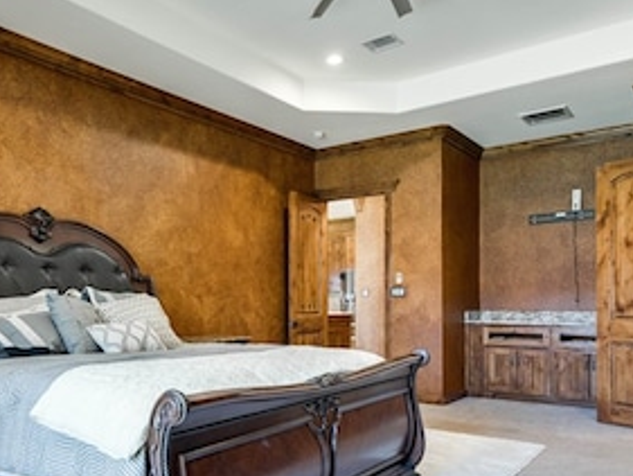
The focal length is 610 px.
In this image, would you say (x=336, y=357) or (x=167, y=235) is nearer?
(x=336, y=357)

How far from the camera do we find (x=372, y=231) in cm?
823

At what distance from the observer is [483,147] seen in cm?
754

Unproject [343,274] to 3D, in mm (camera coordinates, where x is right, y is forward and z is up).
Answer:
(416, 11071, -688)

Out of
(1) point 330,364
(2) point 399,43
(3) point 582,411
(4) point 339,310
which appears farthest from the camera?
(4) point 339,310

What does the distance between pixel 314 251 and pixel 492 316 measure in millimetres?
2150

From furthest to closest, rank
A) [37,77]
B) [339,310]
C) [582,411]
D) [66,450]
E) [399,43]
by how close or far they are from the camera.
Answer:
1. [339,310]
2. [582,411]
3. [399,43]
4. [37,77]
5. [66,450]

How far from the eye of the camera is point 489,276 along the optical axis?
24.6 ft

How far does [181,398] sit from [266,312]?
15.3 ft

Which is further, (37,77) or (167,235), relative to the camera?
(167,235)

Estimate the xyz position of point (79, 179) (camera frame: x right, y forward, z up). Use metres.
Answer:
(-1.81, 4.50, 0.44)

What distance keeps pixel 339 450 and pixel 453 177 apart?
4645 mm

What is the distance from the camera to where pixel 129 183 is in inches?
194

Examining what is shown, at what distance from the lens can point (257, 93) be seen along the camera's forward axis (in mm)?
5391

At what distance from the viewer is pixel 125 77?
4876 mm

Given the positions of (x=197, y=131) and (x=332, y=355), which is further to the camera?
(x=197, y=131)

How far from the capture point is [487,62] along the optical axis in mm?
5639

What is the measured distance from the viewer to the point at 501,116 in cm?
634

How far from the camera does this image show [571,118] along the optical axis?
254 inches

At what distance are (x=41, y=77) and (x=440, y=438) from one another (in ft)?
13.2

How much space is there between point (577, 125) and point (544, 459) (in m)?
3.69

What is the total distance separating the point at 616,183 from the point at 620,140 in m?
1.36

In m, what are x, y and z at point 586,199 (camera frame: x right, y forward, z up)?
(2.78, 7.00, 0.36)
